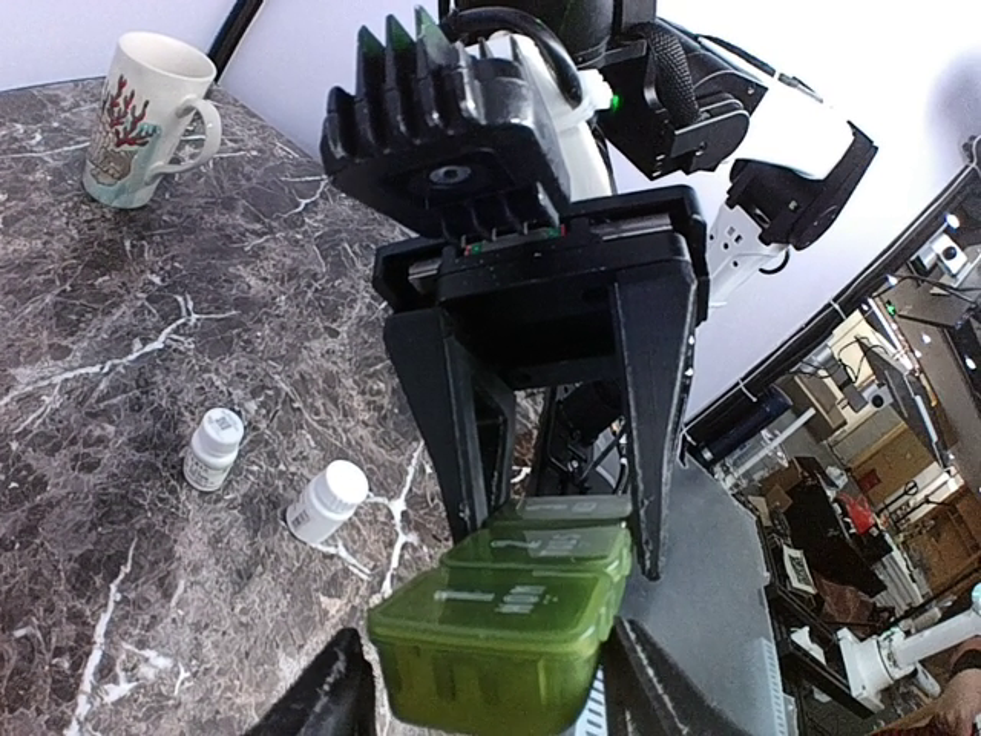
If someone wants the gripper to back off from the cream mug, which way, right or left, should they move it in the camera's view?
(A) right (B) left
A
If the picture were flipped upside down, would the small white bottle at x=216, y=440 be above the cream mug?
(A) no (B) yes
B
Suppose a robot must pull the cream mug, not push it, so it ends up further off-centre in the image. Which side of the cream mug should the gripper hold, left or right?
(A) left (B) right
A
